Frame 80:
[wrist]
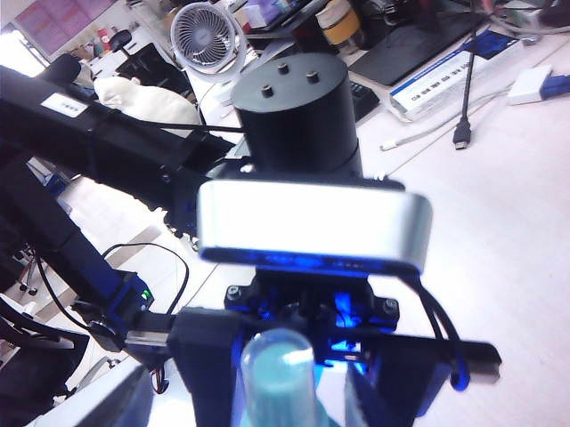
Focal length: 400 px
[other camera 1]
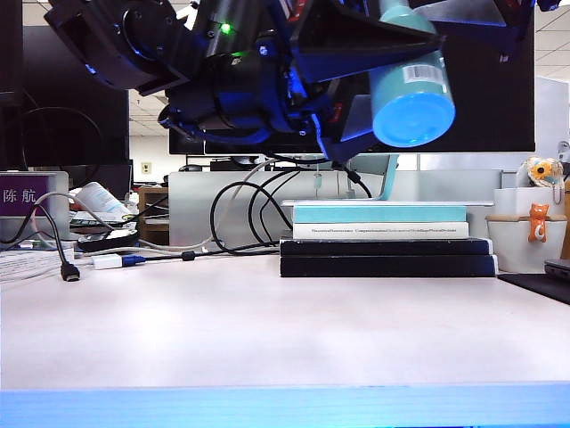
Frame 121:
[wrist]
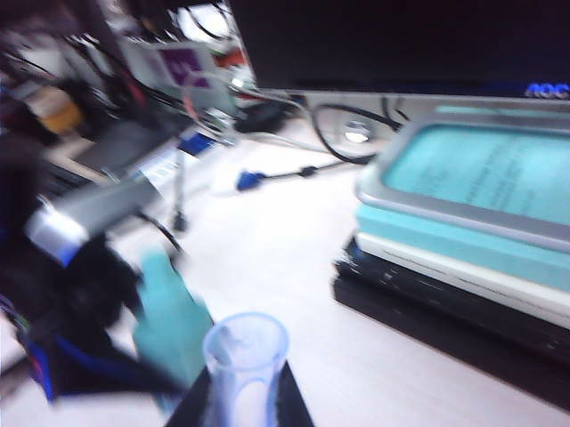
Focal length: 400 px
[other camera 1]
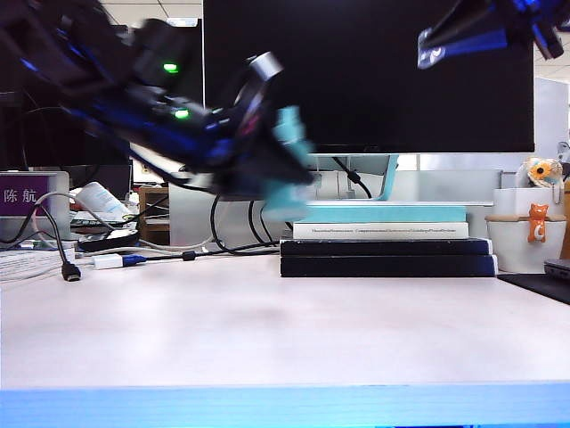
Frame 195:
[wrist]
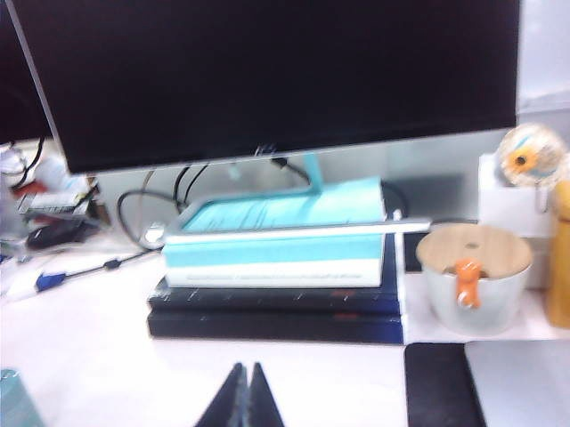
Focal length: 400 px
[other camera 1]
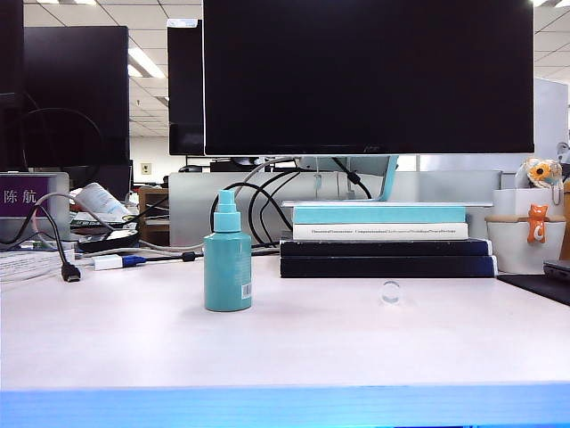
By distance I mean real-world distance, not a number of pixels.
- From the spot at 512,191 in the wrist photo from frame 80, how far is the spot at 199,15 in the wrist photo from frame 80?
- approximately 35.9 in
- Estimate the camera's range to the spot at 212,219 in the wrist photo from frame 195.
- approximately 21.2 in
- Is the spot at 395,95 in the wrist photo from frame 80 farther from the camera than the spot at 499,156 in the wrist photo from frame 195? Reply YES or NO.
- YES
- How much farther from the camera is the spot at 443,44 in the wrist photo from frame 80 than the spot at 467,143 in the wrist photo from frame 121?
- 14.7 in
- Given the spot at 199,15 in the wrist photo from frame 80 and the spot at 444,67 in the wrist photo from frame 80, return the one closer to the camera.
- the spot at 444,67 in the wrist photo from frame 80
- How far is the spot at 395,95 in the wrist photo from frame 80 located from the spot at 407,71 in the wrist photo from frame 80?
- approximately 4.2 in
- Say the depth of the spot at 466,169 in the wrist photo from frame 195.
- approximately 23.8 in
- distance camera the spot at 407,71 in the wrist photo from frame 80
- approximately 30.0 in
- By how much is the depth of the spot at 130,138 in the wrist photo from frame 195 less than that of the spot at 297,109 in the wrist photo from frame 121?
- 9.7 in
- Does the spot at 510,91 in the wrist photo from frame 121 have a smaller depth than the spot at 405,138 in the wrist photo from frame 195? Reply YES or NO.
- YES
